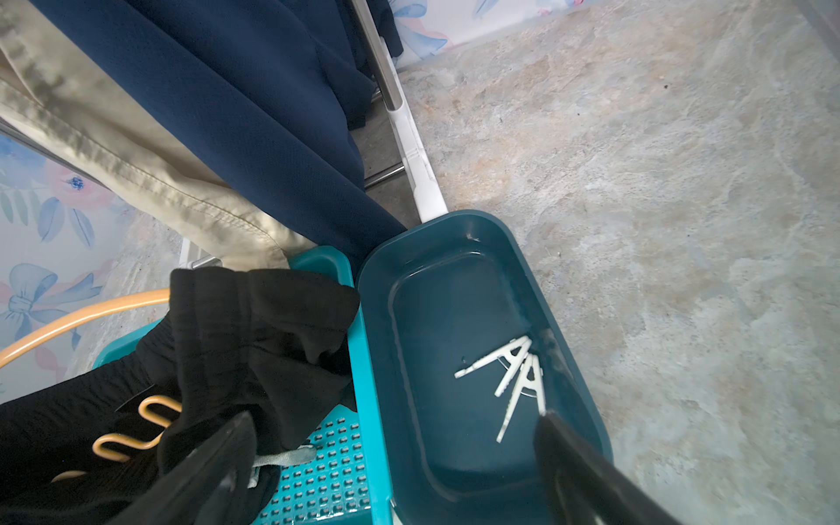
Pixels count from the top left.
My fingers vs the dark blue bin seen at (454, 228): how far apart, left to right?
Right by 0.053 meters
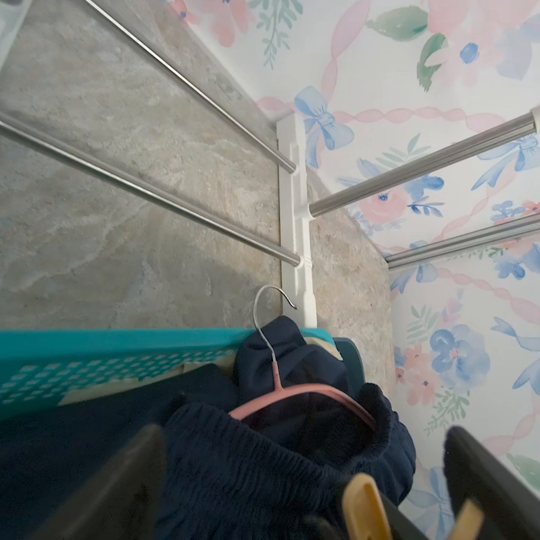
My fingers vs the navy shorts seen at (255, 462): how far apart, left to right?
Left by 0.031 meters
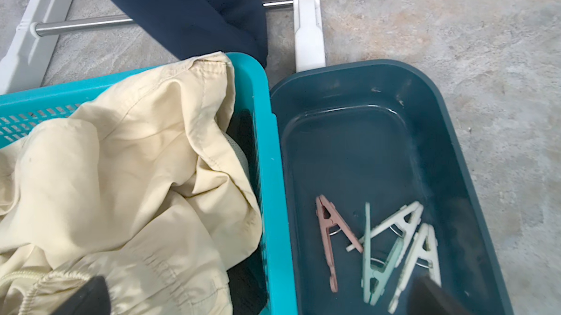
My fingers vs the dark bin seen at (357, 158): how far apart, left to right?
Right by 0.093 meters
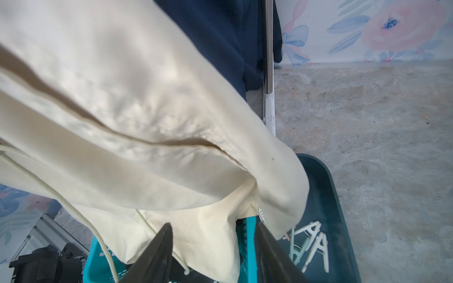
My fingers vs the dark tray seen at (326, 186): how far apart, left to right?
Right by 0.219 meters
